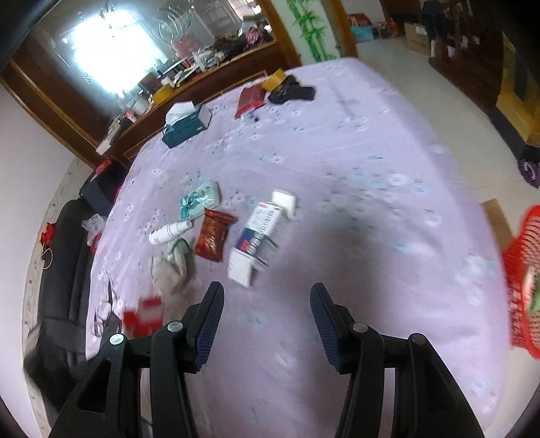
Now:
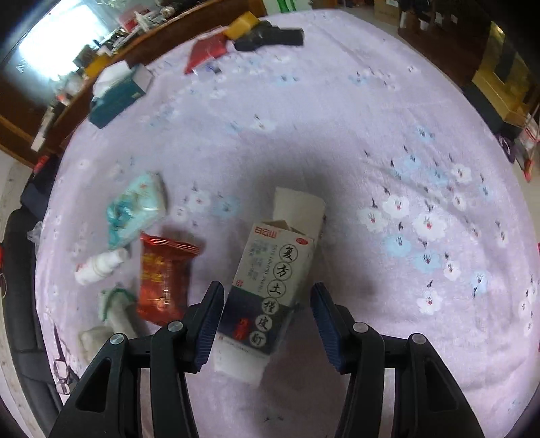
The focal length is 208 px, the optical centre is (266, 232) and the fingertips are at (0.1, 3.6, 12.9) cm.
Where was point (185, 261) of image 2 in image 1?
[226, 225]
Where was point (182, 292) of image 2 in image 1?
[221, 240]
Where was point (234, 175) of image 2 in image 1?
[258, 186]
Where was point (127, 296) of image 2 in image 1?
[187, 246]
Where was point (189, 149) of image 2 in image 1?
[235, 171]
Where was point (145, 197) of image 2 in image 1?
[208, 193]
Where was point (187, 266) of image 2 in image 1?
[227, 228]
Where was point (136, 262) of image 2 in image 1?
[196, 229]
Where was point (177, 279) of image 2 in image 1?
[221, 232]
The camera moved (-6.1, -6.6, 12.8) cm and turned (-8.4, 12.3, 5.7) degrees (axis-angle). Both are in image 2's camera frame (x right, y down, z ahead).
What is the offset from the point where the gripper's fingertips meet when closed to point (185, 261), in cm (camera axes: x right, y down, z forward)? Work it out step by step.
In image 1: (226, 225)
Lens distortion: small
With the camera's turn undone = (226, 225) rotated by (8.4, -12.3, -5.7) degrees = (174, 199)
Parallax in y = 199 - 261 = -62 px
Pixels from centre = 199 - 232 = -33 px
Depth = (focal length * move down - pixels from centre * move ahead) / parallax = (208 * (-6.6) - (-33) * 12.8) / (-62) = (-1372.8 - (-422.4)) / (-62) = -950.4 / (-62) = 15.3 cm
Right of the camera ≈ -6.3 cm
Down from the camera ≈ 2.2 cm
Offset = (right, down, depth) - fingertips = (-6.3, 2.2, 15.3) - (0.1, 3.6, 12.9) = (-6.4, -1.4, 2.4) cm
If I closed now, would that point be between the fingertips? no
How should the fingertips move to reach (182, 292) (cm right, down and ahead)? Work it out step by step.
In image 1: (221, 240)
Lens distortion: too large to triangulate
Depth by eye ≈ 14.4 cm
Right of the camera ≈ -6.4 cm
Down from the camera ≈ 4.6 cm
Offset = (right, down, depth) - fingertips = (-6.4, 4.6, 14.4) - (0.1, 3.6, 12.9) = (-6.5, 1.0, 1.5) cm
If I closed now, would that point be between the fingertips? no
